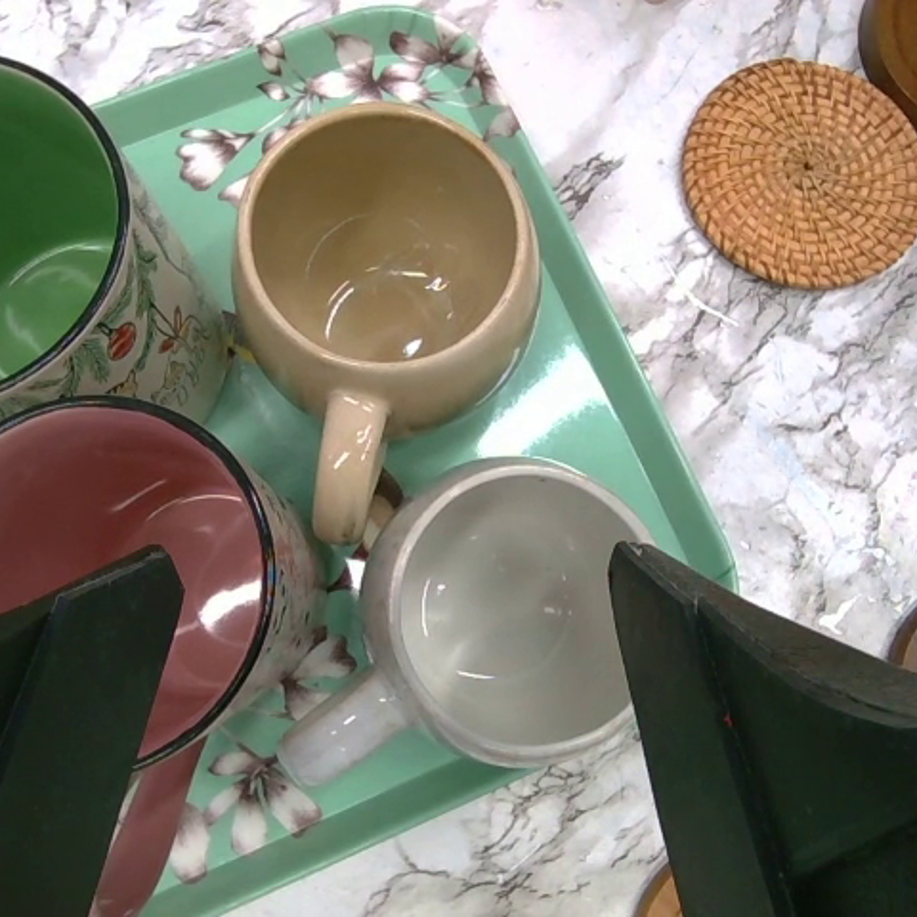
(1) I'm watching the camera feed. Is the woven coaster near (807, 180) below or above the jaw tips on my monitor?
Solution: above
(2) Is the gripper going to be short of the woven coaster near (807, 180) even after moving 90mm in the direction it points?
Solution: yes
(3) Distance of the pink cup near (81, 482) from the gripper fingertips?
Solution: about 105mm
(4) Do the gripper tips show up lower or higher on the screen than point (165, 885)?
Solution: higher
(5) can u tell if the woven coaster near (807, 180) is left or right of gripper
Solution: right
